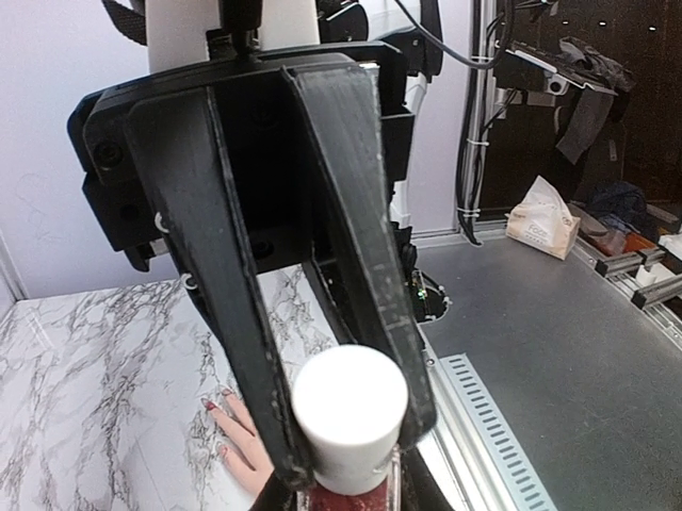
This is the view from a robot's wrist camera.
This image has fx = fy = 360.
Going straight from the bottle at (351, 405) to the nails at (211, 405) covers 37.3 cm.
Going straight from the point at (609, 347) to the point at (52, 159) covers 98.9 cm.
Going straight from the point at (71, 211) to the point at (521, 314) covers 81.8 cm.
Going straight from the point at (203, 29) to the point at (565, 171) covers 144.3 cm.
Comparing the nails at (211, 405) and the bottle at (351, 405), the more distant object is the nails.
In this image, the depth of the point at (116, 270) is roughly 62.7 cm.
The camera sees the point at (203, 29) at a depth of 7.6 cm.
